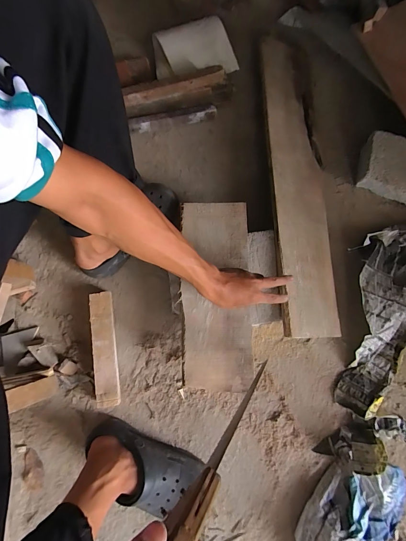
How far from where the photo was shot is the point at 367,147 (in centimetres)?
67.6

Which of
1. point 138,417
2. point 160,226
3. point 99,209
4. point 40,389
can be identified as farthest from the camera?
point 138,417

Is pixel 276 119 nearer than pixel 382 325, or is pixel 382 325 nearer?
pixel 382 325

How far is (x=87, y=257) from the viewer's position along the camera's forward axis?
0.580 meters

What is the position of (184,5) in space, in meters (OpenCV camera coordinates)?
(-0.054, -0.773, 0.820)

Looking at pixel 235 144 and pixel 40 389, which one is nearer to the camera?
pixel 40 389

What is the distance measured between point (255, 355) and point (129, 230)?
0.444 metres

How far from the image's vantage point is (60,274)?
2.236 feet

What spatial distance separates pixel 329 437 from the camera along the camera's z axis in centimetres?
60.5

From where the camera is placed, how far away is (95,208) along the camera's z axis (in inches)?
11.87

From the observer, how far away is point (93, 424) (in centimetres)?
61.4

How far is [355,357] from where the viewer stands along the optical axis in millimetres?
626

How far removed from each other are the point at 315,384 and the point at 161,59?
89.3cm

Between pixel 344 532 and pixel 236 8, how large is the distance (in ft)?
4.333

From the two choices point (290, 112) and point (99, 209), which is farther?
point (290, 112)

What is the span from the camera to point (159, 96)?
27.84 inches

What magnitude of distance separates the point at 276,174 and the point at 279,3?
1.925 ft

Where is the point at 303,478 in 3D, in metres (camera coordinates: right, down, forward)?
(0.211, 0.437, 0.593)

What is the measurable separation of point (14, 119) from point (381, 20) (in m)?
0.963

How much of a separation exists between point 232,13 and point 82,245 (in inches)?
34.03

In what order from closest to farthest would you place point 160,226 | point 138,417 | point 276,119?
point 160,226
point 138,417
point 276,119

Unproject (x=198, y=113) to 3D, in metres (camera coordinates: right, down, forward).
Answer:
(-0.012, -0.403, 0.724)

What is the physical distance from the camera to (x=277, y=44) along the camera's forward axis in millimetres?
740
